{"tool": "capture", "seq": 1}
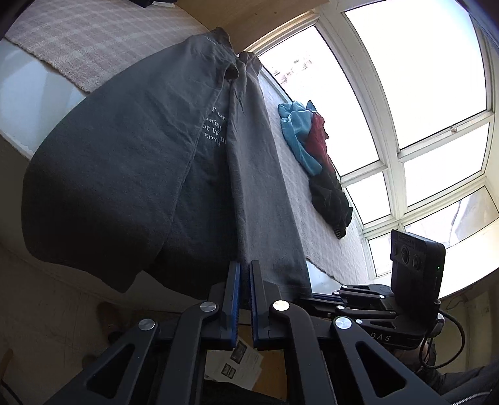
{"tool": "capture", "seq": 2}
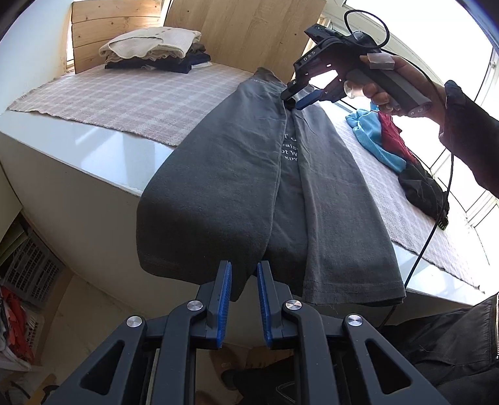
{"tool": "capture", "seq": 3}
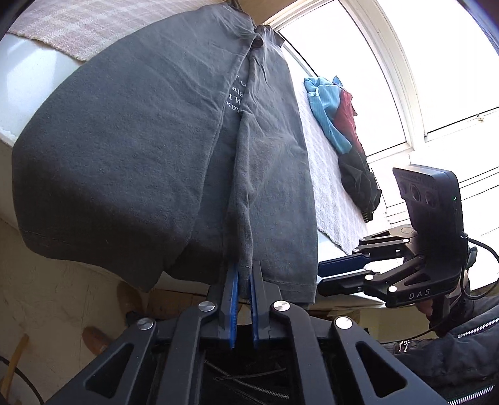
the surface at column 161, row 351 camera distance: 54 millimeters
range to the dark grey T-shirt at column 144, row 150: 90 millimeters
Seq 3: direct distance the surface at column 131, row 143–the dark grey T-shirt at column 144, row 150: 8 millimeters
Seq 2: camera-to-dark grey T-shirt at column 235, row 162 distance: 191 millimeters
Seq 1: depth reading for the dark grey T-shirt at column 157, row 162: 131 millimeters
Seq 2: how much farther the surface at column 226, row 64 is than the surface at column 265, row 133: 301 millimeters
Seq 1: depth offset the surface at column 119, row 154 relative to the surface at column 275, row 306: 35 millimeters
